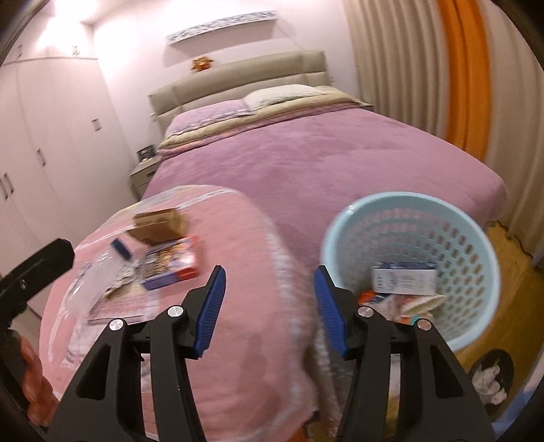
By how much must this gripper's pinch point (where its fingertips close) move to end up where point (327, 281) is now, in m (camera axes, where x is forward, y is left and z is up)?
(-0.026, -0.028, 0.005)

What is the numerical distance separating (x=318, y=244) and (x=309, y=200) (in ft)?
0.612

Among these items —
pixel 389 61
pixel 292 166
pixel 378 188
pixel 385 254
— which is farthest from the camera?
pixel 389 61

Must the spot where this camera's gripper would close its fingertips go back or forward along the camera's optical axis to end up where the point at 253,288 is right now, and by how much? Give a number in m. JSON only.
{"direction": "forward", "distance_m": 0.090}

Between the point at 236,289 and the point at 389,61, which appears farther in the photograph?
the point at 389,61

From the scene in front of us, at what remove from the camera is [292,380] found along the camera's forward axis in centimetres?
15.3

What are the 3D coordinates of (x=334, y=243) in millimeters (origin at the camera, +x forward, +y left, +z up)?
(265, -81, -30)

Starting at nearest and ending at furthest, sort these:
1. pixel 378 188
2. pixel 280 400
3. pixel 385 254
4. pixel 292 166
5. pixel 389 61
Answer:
pixel 280 400
pixel 385 254
pixel 378 188
pixel 292 166
pixel 389 61

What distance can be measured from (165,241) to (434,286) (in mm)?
475

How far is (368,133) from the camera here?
3.295ft

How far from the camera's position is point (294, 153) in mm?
934

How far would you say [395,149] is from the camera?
80.2cm

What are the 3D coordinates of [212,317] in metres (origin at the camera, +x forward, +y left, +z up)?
(0.090, 0.029, -0.046)

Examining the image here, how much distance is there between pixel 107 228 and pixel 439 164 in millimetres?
1166

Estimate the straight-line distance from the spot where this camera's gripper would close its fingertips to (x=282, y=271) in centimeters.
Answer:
10.7

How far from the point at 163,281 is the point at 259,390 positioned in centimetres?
17.8

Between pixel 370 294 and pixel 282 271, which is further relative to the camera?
pixel 370 294

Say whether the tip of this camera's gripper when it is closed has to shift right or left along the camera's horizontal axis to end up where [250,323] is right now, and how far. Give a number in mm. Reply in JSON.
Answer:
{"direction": "left", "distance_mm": 22}

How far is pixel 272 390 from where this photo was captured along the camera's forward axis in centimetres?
14.0

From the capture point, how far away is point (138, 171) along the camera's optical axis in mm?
1782

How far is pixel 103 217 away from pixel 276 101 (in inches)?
66.29

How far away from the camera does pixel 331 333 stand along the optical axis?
0.077 metres

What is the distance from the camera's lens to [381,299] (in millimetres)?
347

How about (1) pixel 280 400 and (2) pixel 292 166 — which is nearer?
(1) pixel 280 400

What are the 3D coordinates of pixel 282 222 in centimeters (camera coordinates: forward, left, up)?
(58.3, -2.8, -0.4)

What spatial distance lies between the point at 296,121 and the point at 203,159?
28.49 inches

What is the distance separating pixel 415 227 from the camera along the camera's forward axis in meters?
0.315
